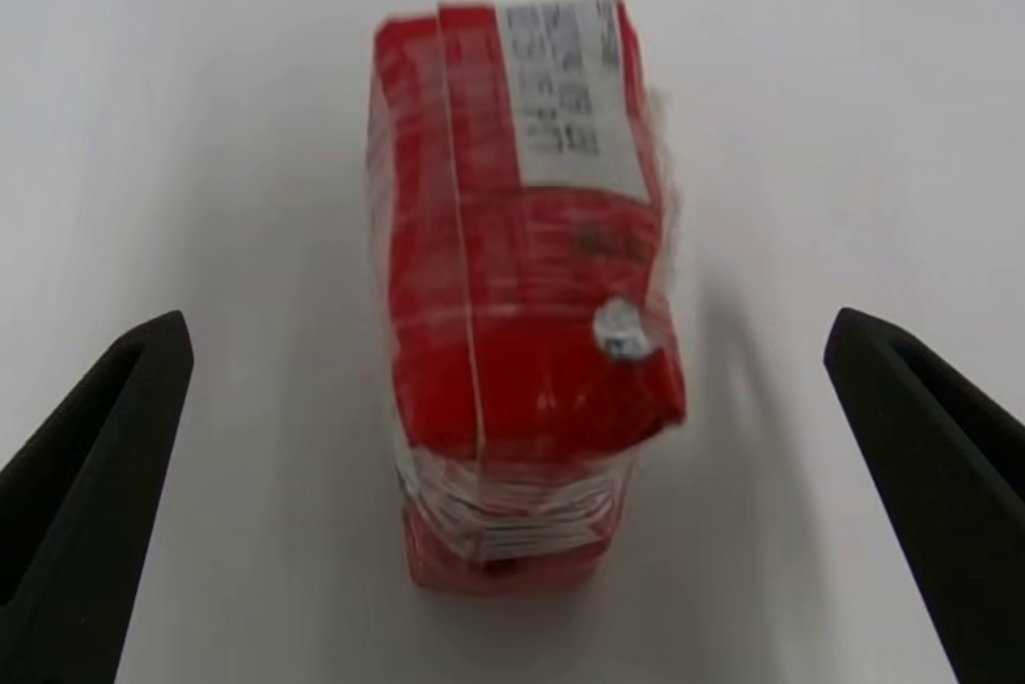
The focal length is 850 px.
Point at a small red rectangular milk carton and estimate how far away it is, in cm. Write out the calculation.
Location: (522, 205)
Edges: (384, 307), (666, 281)
Size in the image = sqrt((666 - 384)^2 + (307 - 281)^2) = 283 px
Actual size: about 2.5 cm
Distance from the camera = focal length * actual size / size in the image = 850 * 2.5 / 283 = 7.5 cm
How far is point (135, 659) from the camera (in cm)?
14.4
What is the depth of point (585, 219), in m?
0.075
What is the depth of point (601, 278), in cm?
7.3
